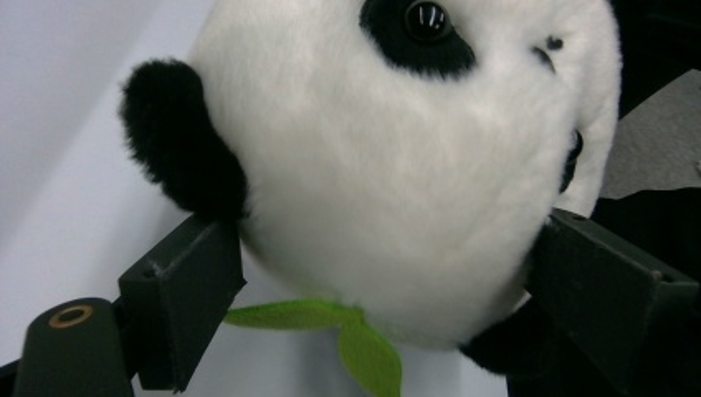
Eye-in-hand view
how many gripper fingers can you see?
two gripper fingers
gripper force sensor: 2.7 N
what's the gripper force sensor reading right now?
the gripper force sensor reads 2.7 N.
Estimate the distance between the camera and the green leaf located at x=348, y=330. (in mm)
96 mm
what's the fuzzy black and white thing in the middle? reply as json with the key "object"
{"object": "plush panda"}
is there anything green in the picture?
yes, there's something green near the bottom.
